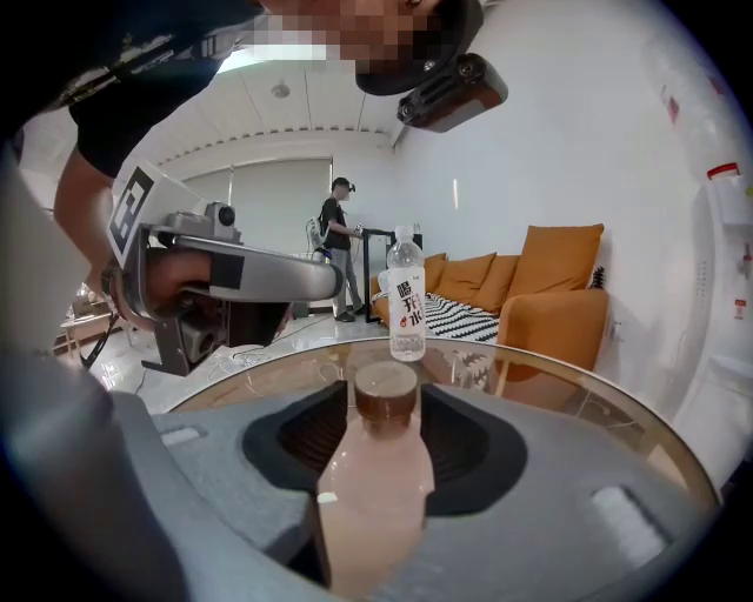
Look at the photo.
Would the bottle located at (404, 258) go between two walls 10 cm apart?
Yes.
what is distance of the bottle located at (404, 258) to the camera
Report lengths in cm. Tell me briefly.
The depth is 28.4 cm.
Can u tell how long the bottle located at (404, 258) is
Report lengths in cm. Tell me briefly.
I'd put the bottle located at (404, 258) at 23.6 cm.
